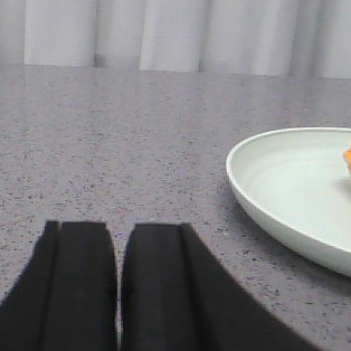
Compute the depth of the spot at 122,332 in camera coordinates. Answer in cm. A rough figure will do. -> Approximately 9 cm.
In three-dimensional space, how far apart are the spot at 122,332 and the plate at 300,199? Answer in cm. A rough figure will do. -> Approximately 30 cm.
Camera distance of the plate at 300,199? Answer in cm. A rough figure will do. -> Approximately 38 cm.
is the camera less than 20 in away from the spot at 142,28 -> No.
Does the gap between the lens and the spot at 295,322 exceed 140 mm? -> Yes.
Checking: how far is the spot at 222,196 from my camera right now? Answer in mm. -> Approximately 378 mm.
